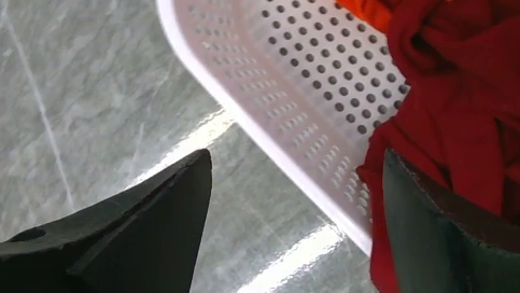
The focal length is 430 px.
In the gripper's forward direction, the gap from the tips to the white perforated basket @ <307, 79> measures 143 mm.
